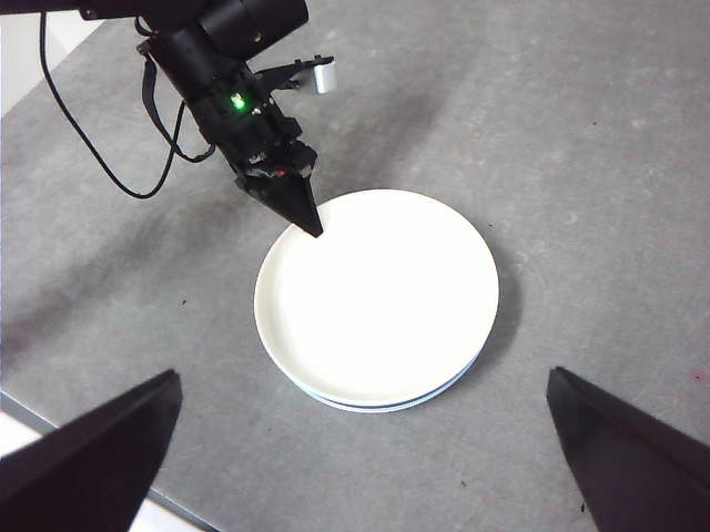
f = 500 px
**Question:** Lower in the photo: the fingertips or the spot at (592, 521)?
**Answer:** The spot at (592, 521).

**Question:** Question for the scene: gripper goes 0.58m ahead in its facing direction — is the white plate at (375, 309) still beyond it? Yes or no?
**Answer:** No.

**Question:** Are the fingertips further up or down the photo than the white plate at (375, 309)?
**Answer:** Down.

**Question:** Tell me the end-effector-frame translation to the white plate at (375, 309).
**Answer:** Right 0.010m, then down 0.125m, then forward 0.293m.

